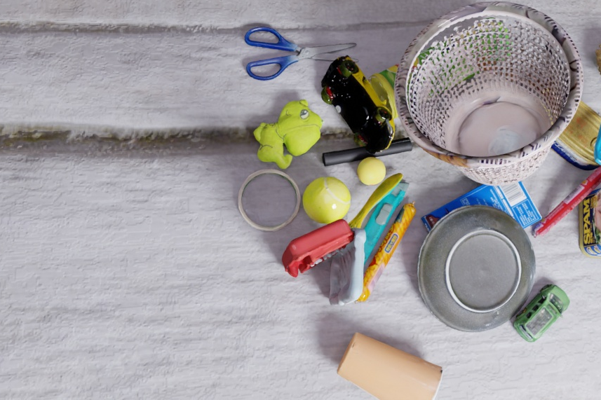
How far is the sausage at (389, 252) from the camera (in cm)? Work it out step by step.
Edges: (413, 202), (357, 301)
True size across the line of sight ≈ 15.8 cm
Size in the image = √((413 - 357)² + (301 - 202)²) = 114 px
Focal length ≈ 640 px
Depth = focal length × true size / size in the image = 640 × 15.8 / 114 = 88.7 cm
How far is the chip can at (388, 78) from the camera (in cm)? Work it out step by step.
Edges: (390, 118), (474, 73)
True size across the line of sight ≈ 14.1 cm
Size in the image = √((474 - 390)² + (118 - 73)²) = 95 px
Depth = focal length × true size / size in the image = 640 × 14.1 / 95 = 95.0 cm
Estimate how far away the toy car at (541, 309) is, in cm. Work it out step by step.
Edges: (562, 289), (520, 335)
True size across the line of sight ≈ 8.8 cm
Size in the image = √((562 - 520)² + (335 - 289)²) = 62 px
Depth = focal length × true size / size in the image = 640 × 8.8 / 62 = 90.8 cm
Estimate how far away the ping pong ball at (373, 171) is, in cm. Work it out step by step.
Edges: (356, 171), (386, 171)
True size across the line of sight ≈ 4.2 cm
Size in the image = 386 - 356 = 30 px
Depth = focal length × true size / size in the image = 640 × 4.2 / 30 = 89.6 cm
